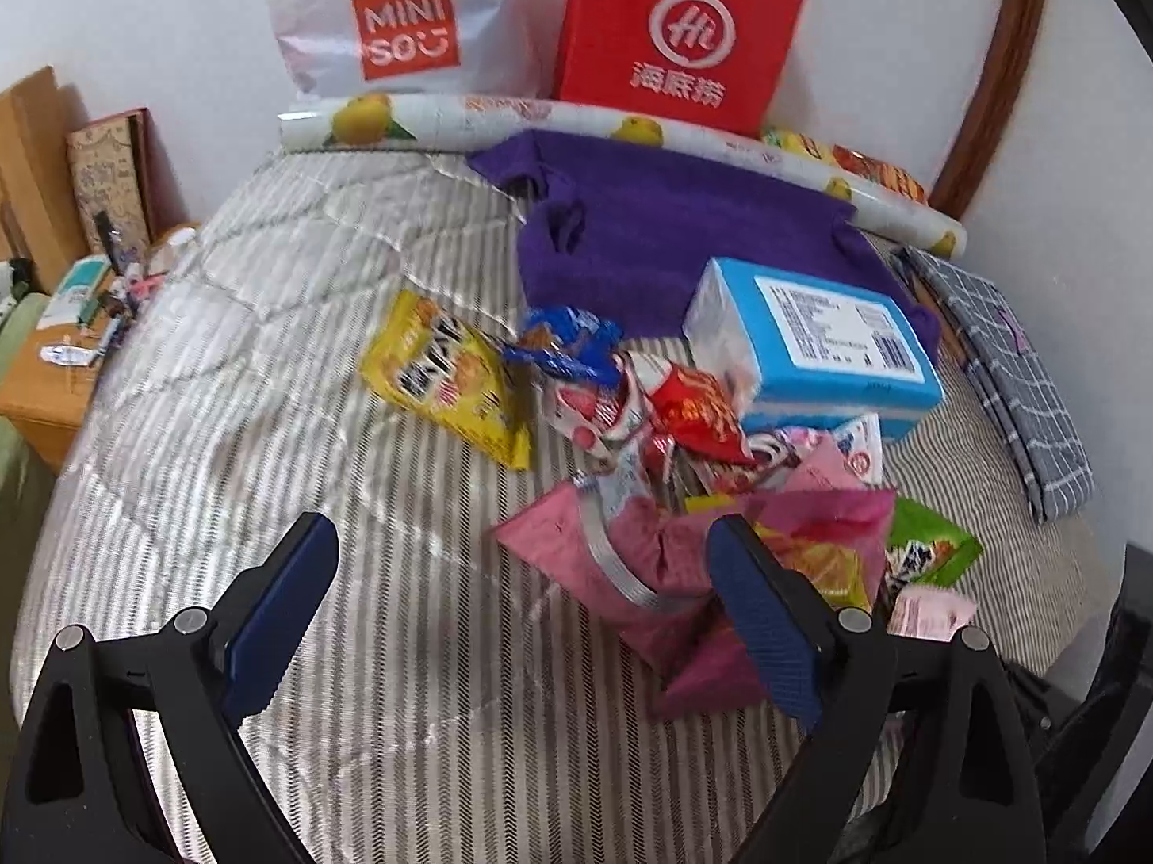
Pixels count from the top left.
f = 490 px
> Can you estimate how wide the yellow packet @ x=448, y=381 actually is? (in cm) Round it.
I'd put it at 4 centimetres.
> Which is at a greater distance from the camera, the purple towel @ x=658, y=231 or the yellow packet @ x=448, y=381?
The purple towel, it's more distant.
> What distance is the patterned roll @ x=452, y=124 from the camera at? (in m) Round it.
Its depth is about 0.38 metres.
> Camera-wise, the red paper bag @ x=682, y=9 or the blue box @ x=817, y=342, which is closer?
The blue box is in front.
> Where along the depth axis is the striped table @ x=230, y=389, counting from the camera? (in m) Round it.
0.22 metres from the camera.
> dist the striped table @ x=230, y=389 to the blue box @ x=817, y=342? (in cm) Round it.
That's roughly 31 centimetres.
